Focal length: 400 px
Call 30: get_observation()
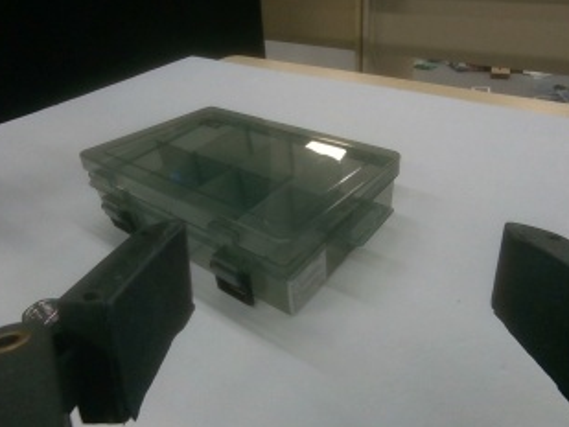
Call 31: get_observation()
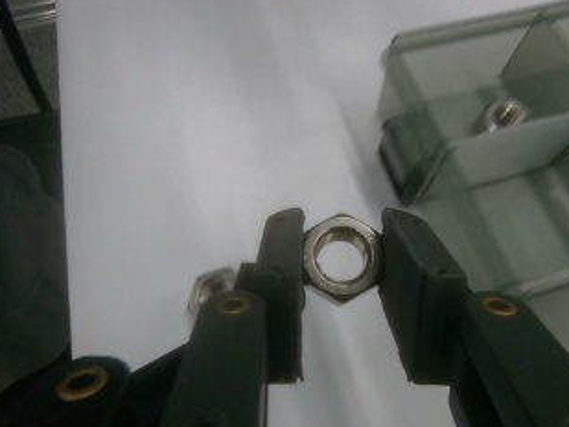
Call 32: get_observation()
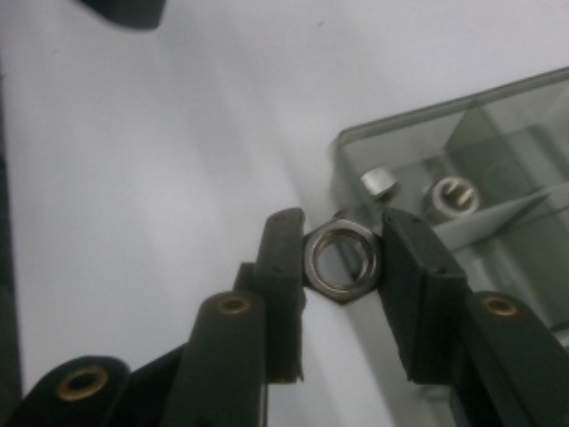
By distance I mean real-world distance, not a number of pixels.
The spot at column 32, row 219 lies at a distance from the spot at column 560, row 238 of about 21.5 cm.
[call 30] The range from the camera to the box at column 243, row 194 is 30.0 cm.
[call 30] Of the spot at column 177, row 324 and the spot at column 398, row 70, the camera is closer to the spot at column 177, row 324.
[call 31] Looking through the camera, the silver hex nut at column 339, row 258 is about 15.2 cm away.
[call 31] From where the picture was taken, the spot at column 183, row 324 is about 14.6 cm away.
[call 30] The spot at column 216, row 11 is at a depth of 126.6 cm.
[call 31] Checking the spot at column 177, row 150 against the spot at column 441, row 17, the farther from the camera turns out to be the spot at column 441, row 17.
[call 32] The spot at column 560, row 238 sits 14.1 cm from the camera.
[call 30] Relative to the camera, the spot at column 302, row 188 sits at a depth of 27.0 cm.
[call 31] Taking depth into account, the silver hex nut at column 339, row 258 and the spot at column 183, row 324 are 6.2 cm apart.
